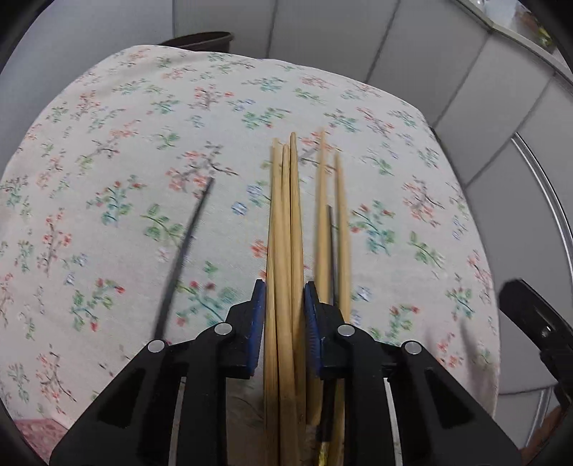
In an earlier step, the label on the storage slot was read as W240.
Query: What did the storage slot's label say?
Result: W240
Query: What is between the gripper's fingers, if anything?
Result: A bunch of thin sticks
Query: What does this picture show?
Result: A black two-fingered gripper is at a group of thin tan and dark sticks on a white cloth with a small floral pattern, with another dark stick lying off to the left.
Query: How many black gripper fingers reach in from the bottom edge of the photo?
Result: Two
Query: Pixel (134,203) and pixel (393,203): which one is nearer to the camera?
Result: That would be pixel (134,203).
Query: depth of the floral cloth located at (107,143)
Round it.
Result: The camera is 15 centimeters from the floral cloth located at (107,143).
Query: Depth check: which is nearer the camera, pixel (159,105) or the thin dark stick located at (333,256)?
Result: It's the thin dark stick located at (333,256).
